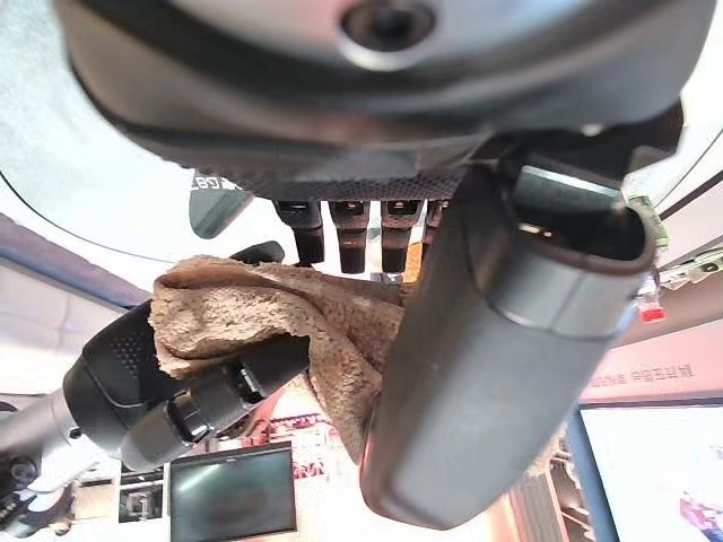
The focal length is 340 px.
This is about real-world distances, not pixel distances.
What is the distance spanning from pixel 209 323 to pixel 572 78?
0.495ft

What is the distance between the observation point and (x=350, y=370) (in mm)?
150

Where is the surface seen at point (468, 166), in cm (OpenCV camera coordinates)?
(1.7, -2.2, 6.4)

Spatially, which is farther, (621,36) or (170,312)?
(170,312)

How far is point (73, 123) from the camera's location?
0.336m

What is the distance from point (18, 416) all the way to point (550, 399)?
0.947 feet

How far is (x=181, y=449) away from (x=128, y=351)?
0.255ft

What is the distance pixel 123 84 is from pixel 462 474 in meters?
0.100

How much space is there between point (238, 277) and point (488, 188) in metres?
0.125

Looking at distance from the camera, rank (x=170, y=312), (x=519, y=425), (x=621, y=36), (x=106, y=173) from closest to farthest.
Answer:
1. (x=621, y=36)
2. (x=519, y=425)
3. (x=170, y=312)
4. (x=106, y=173)

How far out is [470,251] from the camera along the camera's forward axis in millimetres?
61

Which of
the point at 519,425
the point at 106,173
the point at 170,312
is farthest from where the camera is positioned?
the point at 106,173

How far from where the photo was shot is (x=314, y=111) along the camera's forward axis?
0.050 m

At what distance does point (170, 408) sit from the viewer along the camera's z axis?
0.503ft

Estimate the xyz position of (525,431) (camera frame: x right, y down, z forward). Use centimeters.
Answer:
(3.0, 3.0, 7.0)

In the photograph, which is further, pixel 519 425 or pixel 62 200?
pixel 62 200

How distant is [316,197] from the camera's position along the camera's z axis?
4.06 inches

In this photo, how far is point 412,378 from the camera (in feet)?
0.253

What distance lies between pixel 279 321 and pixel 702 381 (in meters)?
1.809

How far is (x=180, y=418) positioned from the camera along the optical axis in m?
0.151

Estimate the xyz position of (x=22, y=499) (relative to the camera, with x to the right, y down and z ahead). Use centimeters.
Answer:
(-20.8, 12.5, 19.2)

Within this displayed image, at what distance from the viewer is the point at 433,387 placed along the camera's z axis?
0.237 feet

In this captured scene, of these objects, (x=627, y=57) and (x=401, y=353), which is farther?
(x=401, y=353)
